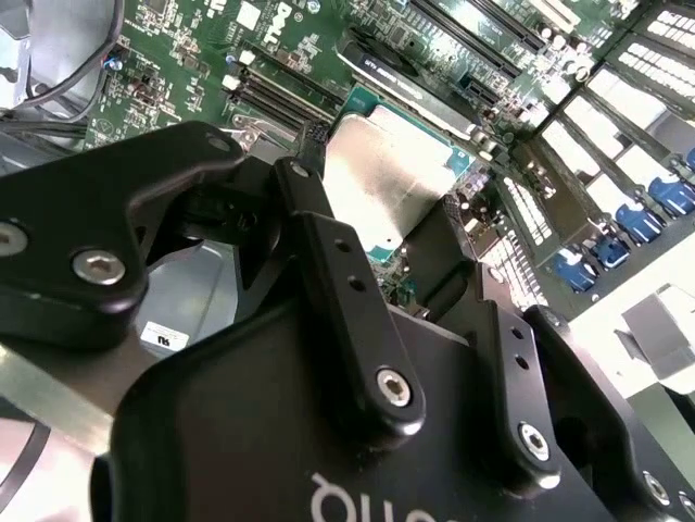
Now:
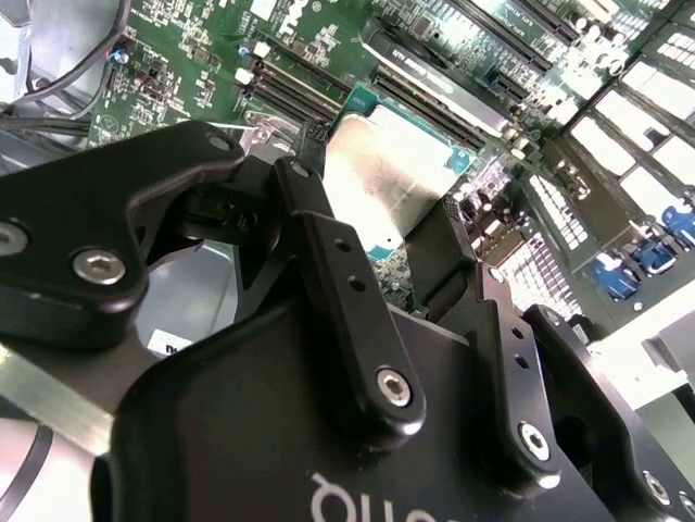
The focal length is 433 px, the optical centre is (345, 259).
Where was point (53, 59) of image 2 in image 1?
[51, 65]
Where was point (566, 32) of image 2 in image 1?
[532, 41]
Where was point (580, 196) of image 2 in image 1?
[546, 195]
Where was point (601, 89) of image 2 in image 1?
[568, 94]
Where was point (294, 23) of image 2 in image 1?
[278, 32]
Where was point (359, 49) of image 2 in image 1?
[337, 58]
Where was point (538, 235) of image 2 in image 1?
[511, 232]
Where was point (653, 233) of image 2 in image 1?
[610, 229]
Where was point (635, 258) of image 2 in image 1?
[594, 253]
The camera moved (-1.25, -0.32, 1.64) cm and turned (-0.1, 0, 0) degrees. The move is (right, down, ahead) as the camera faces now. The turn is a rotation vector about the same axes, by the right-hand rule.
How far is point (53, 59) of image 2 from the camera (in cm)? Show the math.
Match in image 1: (51, 65)
Lens distortion: small
Corrected for the turn = (51, 65) rotated by (0.1, 0, 0) degrees = (51, 64)
Disparity in y = 64 - 59 = 5 px, too small to triangulate
Depth: about 29.1 cm
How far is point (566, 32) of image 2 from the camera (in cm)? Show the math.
Match in image 1: (532, 41)
Lens distortion: small
Corrected for the turn = (532, 41) rotated by (0.1, 0, 0) degrees = (532, 40)
Disparity in x = 532 - 566 = -34 px
Pixels from centre = 532 - 345 = 187 px
Depth = (focal length * move right - pixels from centre * move ahead) / disparity = (433 * (-1.25) - 187 * 1.64) / (-34) = (-541.25 - 306.68) / (-34) = -847.93 / (-34) = 24.9 cm
